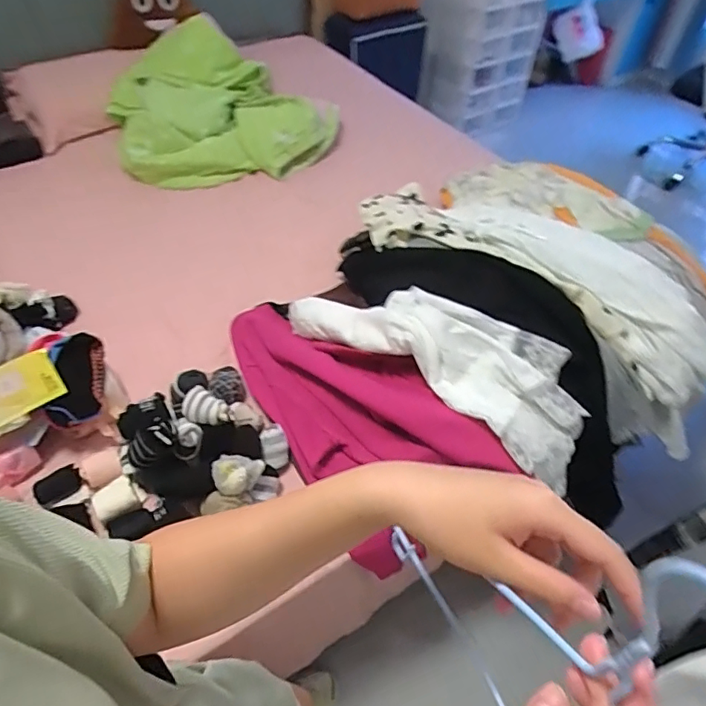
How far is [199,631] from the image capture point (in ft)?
1.155

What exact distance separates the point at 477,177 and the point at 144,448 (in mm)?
1122

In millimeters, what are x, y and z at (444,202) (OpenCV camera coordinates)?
(259, -424, 1457)

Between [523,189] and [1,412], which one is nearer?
[1,412]

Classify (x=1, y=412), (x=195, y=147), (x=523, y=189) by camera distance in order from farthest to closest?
1. (x=195, y=147)
2. (x=523, y=189)
3. (x=1, y=412)

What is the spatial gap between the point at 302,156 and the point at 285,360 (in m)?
0.818

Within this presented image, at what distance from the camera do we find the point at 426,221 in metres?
1.159

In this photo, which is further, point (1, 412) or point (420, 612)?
point (420, 612)

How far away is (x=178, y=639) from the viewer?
0.354 m

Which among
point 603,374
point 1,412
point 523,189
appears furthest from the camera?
point 523,189

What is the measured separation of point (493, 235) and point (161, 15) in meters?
1.616

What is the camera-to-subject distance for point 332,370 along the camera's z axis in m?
1.035

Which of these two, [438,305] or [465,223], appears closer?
[438,305]

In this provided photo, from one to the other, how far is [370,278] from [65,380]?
25.62 inches

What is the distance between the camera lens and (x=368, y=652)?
1309 millimetres

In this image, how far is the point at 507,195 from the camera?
4.147ft

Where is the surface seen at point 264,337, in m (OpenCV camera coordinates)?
(-0.183, -0.031, 1.063)

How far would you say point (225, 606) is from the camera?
33.4 centimetres

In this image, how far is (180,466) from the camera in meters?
0.891

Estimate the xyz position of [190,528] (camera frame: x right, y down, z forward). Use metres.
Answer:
(-0.112, 0.121, 0.357)

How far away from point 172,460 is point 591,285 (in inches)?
35.04

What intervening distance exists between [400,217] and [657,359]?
610 mm

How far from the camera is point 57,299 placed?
1168 mm
